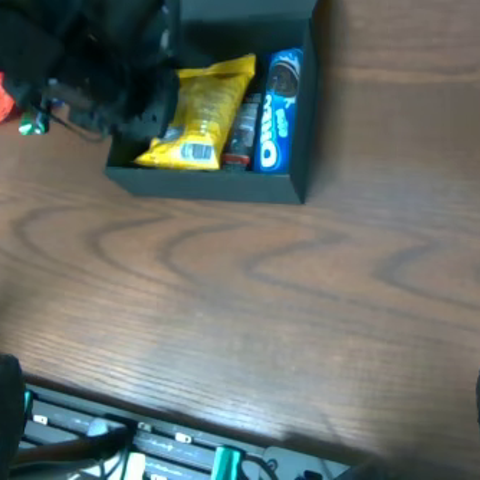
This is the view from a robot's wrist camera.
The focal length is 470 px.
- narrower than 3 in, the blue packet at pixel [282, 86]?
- yep
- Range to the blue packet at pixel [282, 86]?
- about 493 mm
